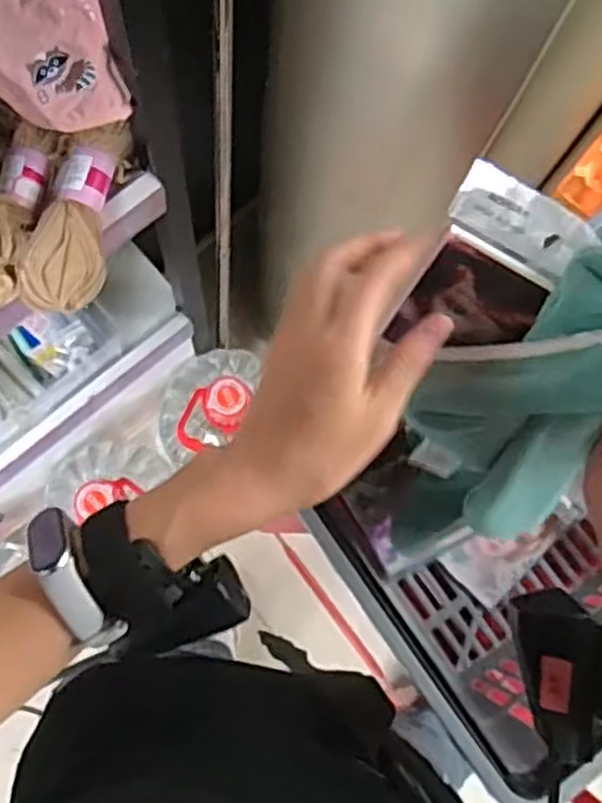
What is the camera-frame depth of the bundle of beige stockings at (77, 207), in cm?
66.5
